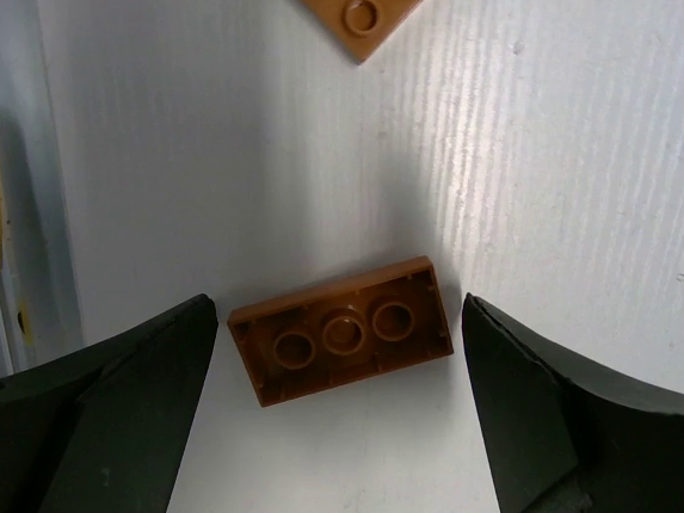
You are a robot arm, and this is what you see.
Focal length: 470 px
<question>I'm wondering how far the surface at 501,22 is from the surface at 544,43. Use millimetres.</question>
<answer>Roughly 14 millimetres.</answer>
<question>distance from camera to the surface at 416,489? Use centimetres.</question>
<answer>Its depth is about 17.8 centimetres.</answer>
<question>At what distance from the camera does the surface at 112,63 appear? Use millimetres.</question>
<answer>Approximately 128 millimetres.</answer>
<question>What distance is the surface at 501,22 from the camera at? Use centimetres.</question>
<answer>Looks like 12.9 centimetres.</answer>
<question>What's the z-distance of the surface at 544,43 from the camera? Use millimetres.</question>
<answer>Maybe 131 millimetres.</answer>
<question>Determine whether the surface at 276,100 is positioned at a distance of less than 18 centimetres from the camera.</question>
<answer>yes</answer>
